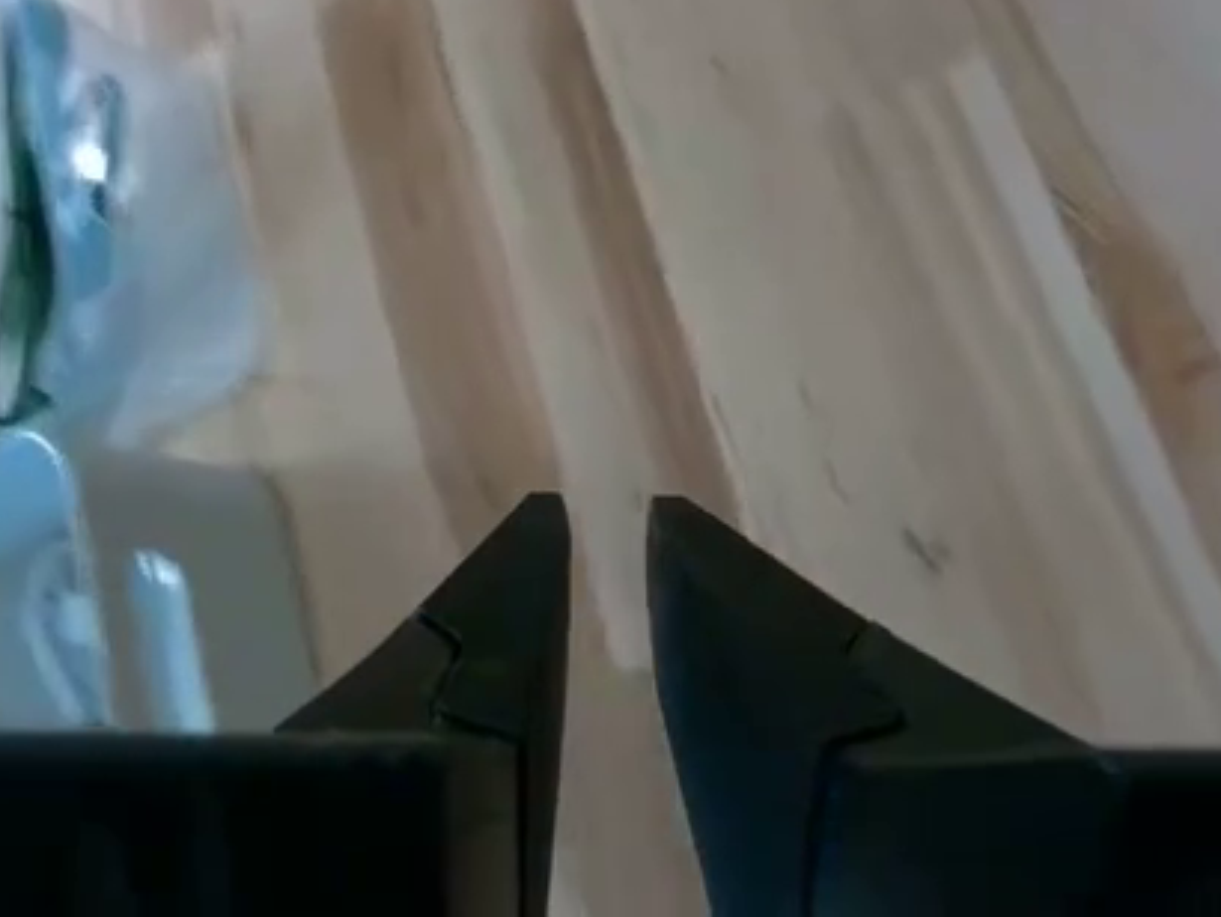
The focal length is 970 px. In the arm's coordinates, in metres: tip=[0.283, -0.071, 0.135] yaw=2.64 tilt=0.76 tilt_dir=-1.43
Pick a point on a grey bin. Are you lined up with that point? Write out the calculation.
Grey bin: pixel (46, 623)
Spot straight below the gripper: (850, 589)
Gap right in the picture ≈ -0.270 m
Gap up in the picture ≈ -0.008 m
Picture right, in the arm's axes = (cos(yaw), sin(yaw)) = (cos(2.64), sin(2.64)) = (-0.877, 0.481)
Picture up, in the arm's axes = (-sin(yaw), cos(yaw)) = (-0.481, -0.877)
Move = gap right × picture right + gap up × picture up = -0.270 × (-0.877, 0.481) + (-0.008) × (-0.481, -0.877) = (0.241, -0.123) m
Goal = tip + move = (0.283, -0.071) + (0.241, -0.123) = (0.524, -0.194) m
Length of the move = √(0.241² + (-0.123)²) = 0.271 m
Lined up (within 0.02 m)? 0.271 ≥ 0.02, so no
